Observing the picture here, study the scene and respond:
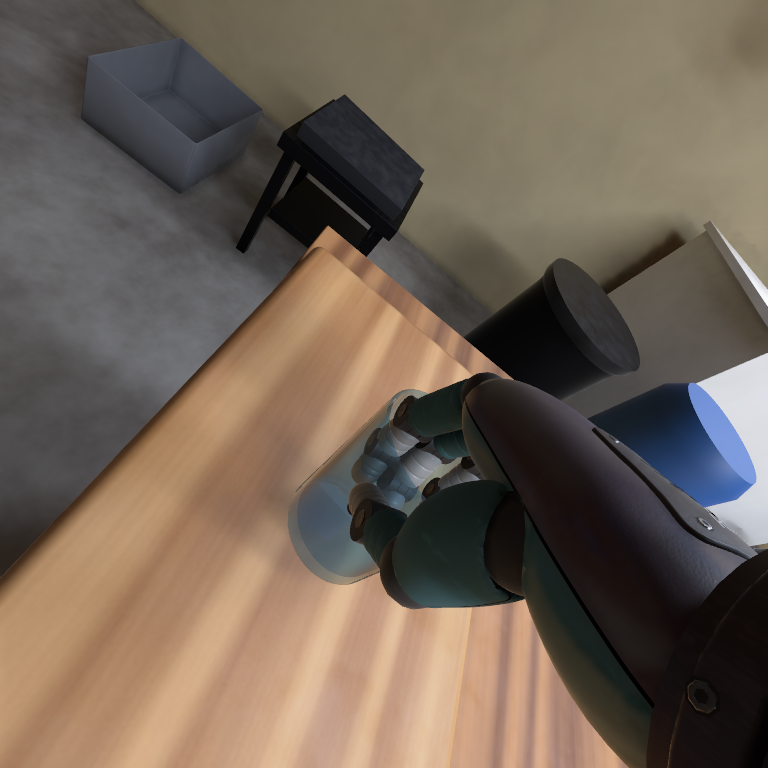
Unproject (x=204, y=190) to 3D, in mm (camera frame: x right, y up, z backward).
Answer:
(-699, 753, -1639)

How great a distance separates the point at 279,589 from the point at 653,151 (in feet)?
7.584

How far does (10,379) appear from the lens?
3.222 feet

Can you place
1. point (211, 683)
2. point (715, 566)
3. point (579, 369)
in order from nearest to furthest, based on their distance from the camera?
point (715, 566), point (211, 683), point (579, 369)

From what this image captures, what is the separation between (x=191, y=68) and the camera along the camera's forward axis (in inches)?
67.15

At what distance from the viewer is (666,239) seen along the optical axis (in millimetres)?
2059

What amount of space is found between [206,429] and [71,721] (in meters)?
0.138

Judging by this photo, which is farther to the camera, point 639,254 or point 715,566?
point 639,254

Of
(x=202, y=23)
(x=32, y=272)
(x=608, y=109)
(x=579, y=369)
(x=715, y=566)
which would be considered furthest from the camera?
(x=202, y=23)

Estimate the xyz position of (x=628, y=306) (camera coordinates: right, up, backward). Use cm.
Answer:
(113.1, 35.8, -194.7)

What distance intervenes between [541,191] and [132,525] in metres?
2.287

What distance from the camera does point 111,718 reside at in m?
0.174

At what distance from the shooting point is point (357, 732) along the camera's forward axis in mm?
225

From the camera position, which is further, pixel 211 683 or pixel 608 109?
pixel 608 109

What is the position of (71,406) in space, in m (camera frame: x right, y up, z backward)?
(-0.764, -0.055, -1.029)

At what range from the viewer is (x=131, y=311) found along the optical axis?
1233 mm

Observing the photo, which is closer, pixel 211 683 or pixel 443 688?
pixel 211 683

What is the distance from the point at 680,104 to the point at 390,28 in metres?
1.232

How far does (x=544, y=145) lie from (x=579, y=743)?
2.177 meters

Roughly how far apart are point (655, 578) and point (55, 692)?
0.221 metres

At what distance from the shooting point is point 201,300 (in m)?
1.394

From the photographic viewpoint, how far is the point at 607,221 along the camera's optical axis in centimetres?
207.2

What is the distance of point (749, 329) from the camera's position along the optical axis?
1383mm
